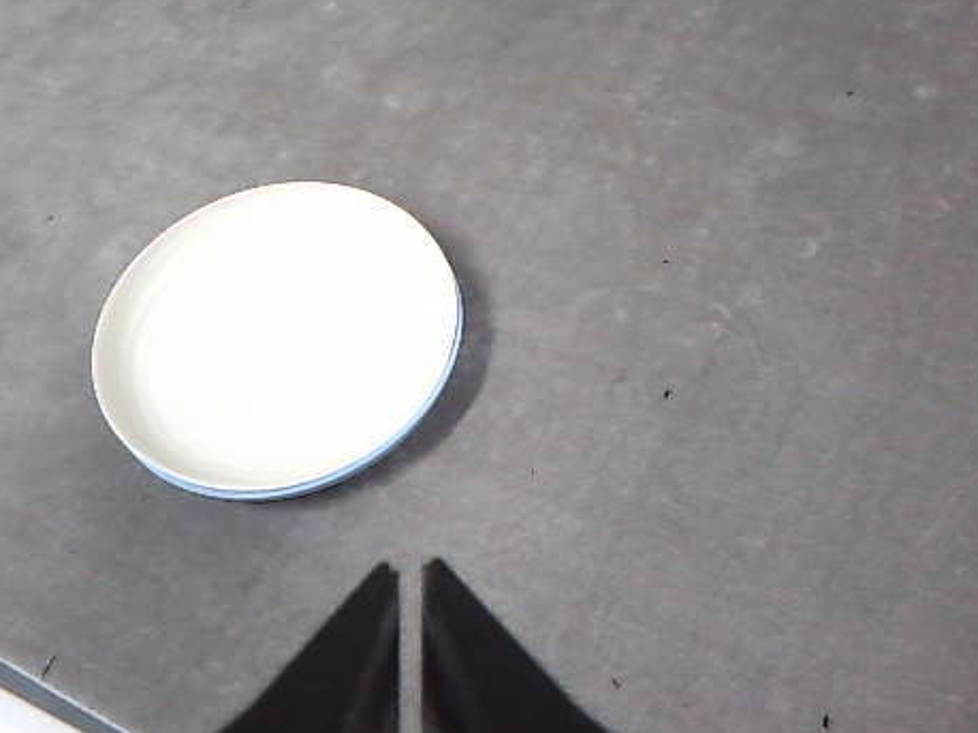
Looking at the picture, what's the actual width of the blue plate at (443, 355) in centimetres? 20.1
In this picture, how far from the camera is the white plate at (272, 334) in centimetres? 54.6
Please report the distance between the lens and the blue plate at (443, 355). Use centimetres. 50.2
